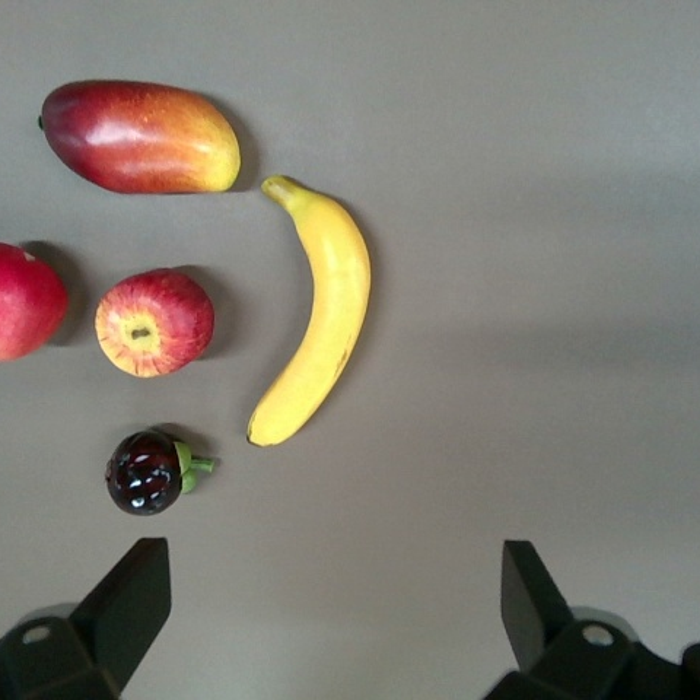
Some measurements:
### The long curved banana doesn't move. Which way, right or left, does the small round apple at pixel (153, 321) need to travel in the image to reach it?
Right

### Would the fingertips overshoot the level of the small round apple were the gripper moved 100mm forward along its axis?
No

